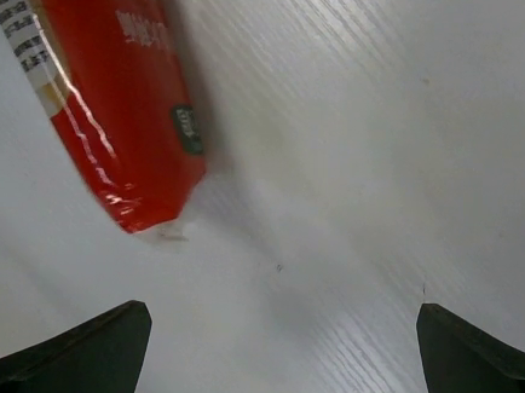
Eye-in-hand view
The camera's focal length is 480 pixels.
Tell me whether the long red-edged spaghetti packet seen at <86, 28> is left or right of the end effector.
left
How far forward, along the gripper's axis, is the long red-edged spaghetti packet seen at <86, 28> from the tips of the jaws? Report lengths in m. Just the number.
0.079
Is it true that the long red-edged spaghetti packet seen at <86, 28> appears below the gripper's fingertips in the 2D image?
no
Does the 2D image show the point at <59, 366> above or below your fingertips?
below
